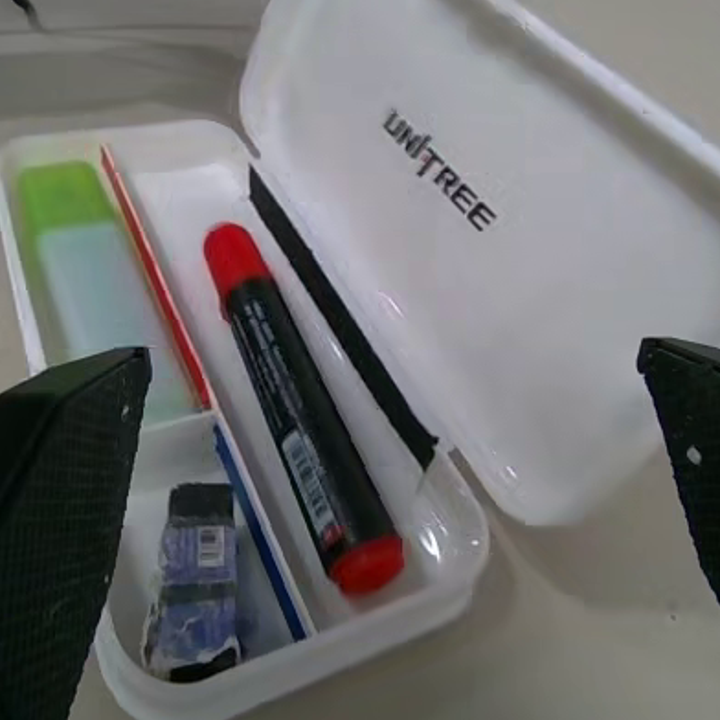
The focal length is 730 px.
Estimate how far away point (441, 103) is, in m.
0.204
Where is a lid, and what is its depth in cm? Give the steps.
Position in the image: (509, 217)
Endpoints: (352, 311), (588, 59)
Size in pixels = sqrt((588 - 352)^2 + (311 - 59)^2) = 345 px
Real size ≈ 9.2 cm
Depth = focal length * real size / size in pixels = 730 * 9.2 / 345 = 19.5 cm
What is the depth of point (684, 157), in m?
0.149
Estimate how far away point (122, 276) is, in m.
0.225
